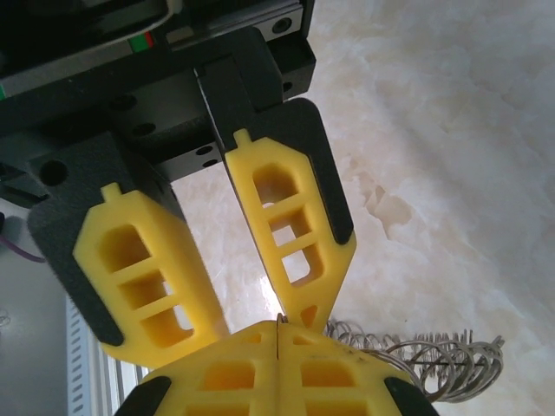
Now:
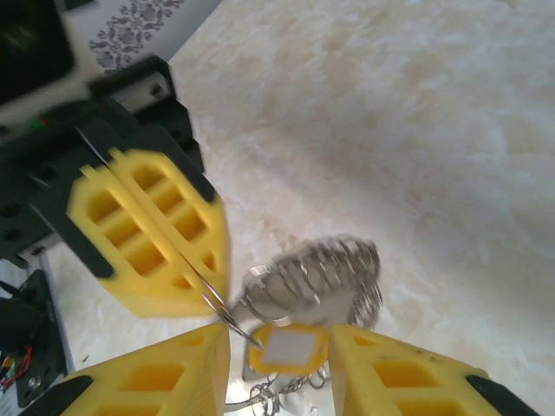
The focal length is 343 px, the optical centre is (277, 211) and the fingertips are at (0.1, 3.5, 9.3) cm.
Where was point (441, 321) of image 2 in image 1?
[539, 350]
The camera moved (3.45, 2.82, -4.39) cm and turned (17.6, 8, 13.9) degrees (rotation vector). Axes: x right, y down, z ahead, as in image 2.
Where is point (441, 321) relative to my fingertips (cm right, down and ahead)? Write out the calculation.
Same point in image 1: (539, 350)
Lens distortion: small
With the camera's turn undone = (539, 350) rotated by (-17.6, -8, -13.9) degrees = (541, 399)
Shift in x = 541 - 441 = 100 px
Pixels from centre = 541 - 277 = 264 px
Depth = (focal length * move right - pixels from centre * move ahead) / shift = (343 * 3.45 - 264 * (-4.39)) / 100 = (1183.35 - (-1158.96)) / 100 = 2342.31 / 100 = 23.4 cm
Right of the camera = (x - centre x) * depth / focal length = (441 - 277) * 23.4 / 343 = 11.2 cm
Down from the camera = (y - centre y) * depth / focal length = (321 - 211) * 23.4 / 343 = 7.5 cm
From the fingertips = (right, down, depth) - fingertips = (11.2, 7.5, 23.4) - (0.1, 3.5, 9.3) = (11.1, 4.0, 14.1) cm
If I closed now, would that point be between the fingertips? no
